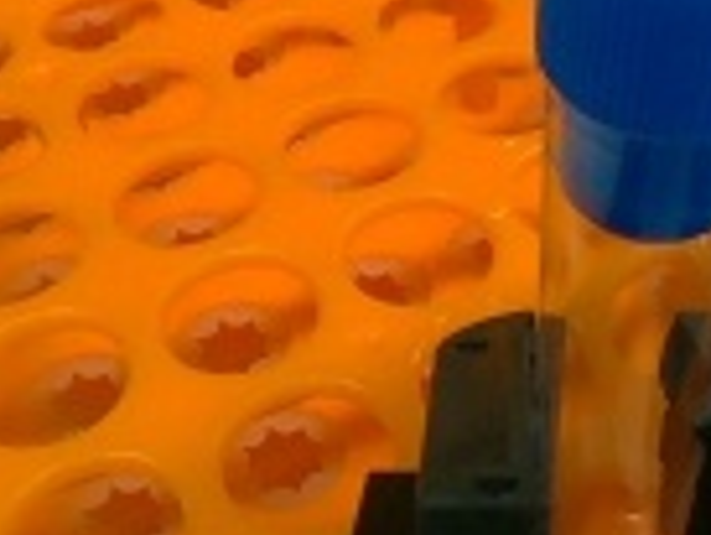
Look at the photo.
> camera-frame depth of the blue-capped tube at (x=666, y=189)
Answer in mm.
55
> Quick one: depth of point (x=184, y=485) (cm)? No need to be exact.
12
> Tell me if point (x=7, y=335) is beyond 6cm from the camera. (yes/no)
Yes
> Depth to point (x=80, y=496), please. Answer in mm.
121
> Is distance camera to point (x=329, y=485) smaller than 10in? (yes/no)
Yes
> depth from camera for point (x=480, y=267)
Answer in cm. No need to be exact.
14
